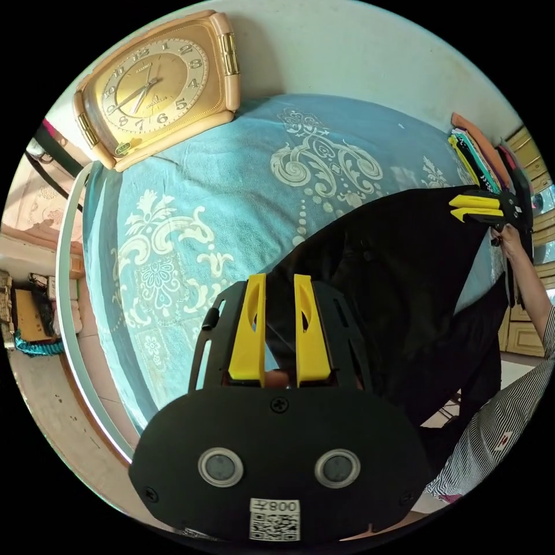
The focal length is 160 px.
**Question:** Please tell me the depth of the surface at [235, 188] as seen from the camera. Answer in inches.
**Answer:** approximately 10.9 in

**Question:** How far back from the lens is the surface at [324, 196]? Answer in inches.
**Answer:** approximately 11.1 in

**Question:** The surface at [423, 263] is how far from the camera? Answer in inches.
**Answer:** approximately 10.3 in

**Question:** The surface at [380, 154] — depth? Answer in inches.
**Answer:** approximately 11.7 in

